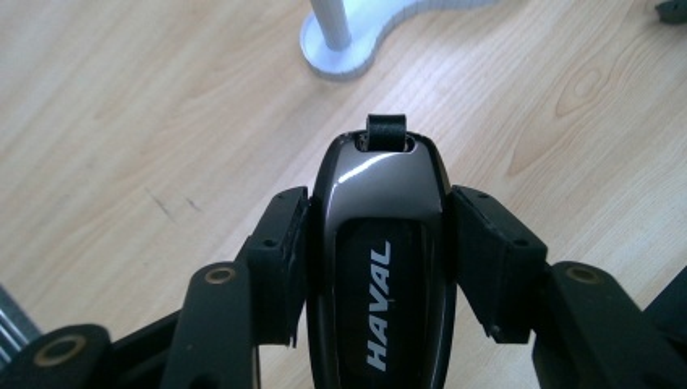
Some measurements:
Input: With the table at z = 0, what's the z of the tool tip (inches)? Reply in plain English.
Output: The drop is 6.1 in.
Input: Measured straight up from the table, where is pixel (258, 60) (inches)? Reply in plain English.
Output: It's 0.0 in up.
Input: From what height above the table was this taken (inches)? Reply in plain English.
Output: It's 10.6 in up.
